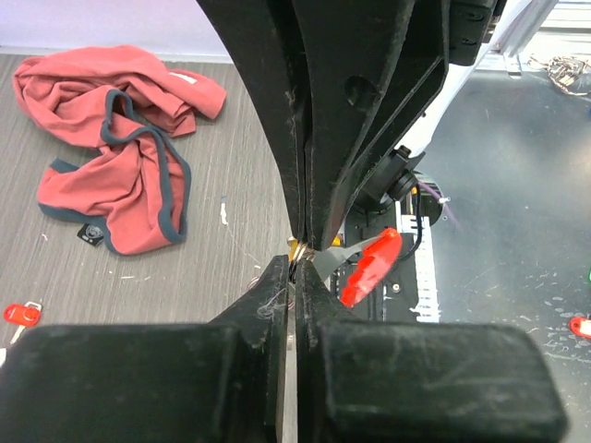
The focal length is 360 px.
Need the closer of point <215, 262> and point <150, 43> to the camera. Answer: Point <215, 262> is in front.
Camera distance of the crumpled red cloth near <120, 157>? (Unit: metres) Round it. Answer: Roughly 0.48 metres from the viewpoint.
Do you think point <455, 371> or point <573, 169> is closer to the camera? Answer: Closer: point <455, 371>
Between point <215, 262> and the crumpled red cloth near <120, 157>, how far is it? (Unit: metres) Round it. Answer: 0.19 metres
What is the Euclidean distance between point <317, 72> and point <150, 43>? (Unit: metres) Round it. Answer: Straight line: 0.69 metres.
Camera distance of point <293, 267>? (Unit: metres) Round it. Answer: About 0.14 metres.
